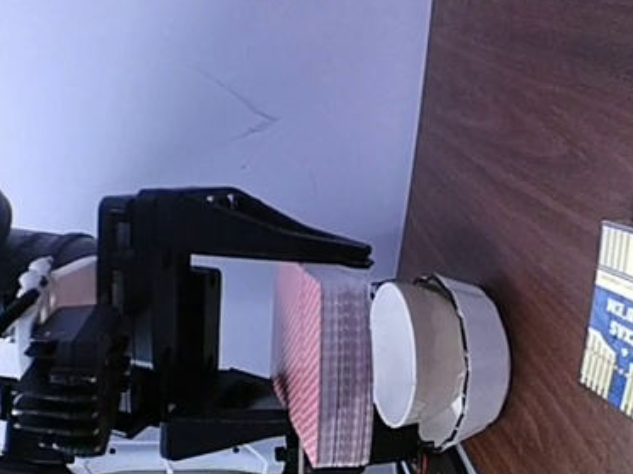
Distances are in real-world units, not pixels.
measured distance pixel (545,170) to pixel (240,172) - 36.2cm
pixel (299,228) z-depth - 23.5cm
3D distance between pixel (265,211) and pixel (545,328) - 22.2cm
